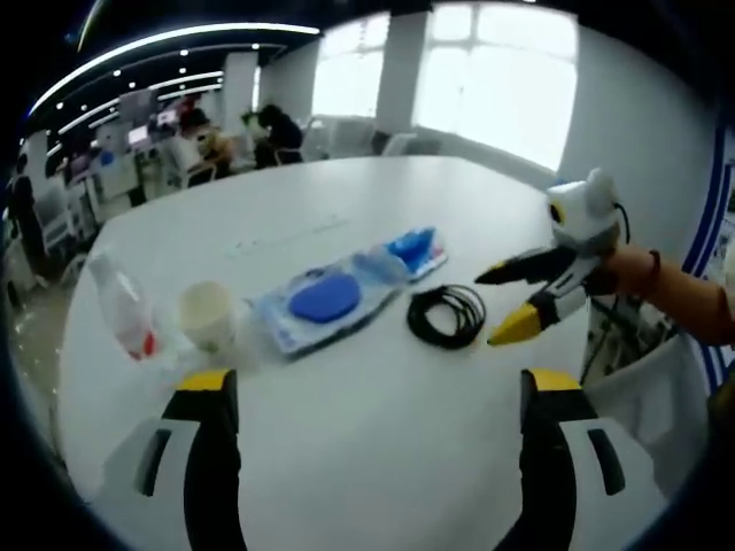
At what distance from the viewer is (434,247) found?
0.49 m

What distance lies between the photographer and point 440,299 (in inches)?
14.47

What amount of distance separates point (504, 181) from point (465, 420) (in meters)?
1.53

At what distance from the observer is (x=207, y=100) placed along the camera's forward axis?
11.106 ft

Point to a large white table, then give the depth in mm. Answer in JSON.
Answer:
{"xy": [345, 436], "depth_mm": 193}

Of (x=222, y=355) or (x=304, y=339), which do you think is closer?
(x=222, y=355)

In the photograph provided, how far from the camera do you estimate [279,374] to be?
237mm

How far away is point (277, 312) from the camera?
293mm

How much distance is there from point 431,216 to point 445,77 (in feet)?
7.75

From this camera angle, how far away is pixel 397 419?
0.21m

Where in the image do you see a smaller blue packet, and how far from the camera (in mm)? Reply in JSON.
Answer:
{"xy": [414, 247], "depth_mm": 439}

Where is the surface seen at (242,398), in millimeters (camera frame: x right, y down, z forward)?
(-142, 137, 203)

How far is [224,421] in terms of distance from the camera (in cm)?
6.4

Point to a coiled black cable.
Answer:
(447,315)

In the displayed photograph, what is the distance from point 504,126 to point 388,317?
7.642 ft

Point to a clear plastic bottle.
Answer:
(124,308)

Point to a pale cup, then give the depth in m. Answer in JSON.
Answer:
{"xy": [208, 313], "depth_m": 0.199}

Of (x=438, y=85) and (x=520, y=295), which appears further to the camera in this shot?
(x=438, y=85)

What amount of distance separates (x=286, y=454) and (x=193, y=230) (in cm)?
52.6

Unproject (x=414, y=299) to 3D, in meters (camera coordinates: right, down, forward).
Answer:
(0.054, 0.043, 0.355)

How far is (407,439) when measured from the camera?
7.76 inches

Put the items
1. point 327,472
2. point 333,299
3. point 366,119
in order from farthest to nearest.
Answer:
point 366,119
point 333,299
point 327,472

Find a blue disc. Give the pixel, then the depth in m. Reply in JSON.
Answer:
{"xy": [324, 299], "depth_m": 0.330}
